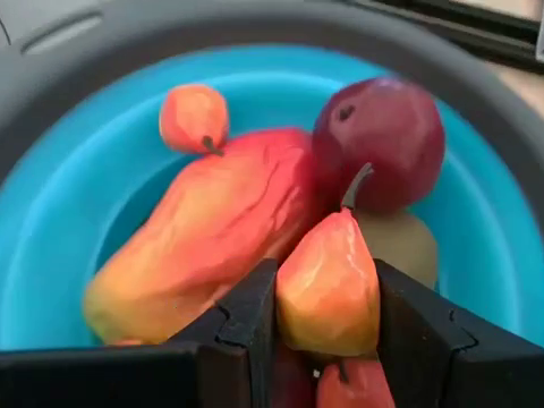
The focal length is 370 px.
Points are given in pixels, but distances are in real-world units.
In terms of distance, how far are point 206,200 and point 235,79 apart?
0.194 feet

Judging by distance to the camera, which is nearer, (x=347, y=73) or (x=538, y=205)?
(x=538, y=205)

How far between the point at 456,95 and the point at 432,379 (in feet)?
0.348

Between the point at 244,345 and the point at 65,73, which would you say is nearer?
the point at 244,345

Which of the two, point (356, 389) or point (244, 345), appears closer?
point (244, 345)

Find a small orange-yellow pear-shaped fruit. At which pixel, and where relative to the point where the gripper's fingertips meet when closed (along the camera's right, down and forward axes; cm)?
[328, 278], offset (-0.1, -0.2, -2.0)

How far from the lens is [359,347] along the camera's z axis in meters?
0.090

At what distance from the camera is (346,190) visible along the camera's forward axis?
120 millimetres

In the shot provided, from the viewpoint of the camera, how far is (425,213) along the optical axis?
147mm

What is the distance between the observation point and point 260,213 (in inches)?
5.22

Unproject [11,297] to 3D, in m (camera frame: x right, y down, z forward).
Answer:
(-0.084, 0.030, 0.121)

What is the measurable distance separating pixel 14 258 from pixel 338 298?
11.0 cm

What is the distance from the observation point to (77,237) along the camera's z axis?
14.7 centimetres

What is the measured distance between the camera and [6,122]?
12.7 cm

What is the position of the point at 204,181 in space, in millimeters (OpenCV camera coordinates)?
(-25, -8, 137)

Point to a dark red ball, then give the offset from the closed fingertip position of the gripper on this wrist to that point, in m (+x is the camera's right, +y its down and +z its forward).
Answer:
(382, 136), offset (0.019, -0.041, 0.002)

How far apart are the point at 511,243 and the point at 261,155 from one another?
9.3 cm

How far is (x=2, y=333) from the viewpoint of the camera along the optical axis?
0.114 meters

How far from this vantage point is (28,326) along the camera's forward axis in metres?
0.121
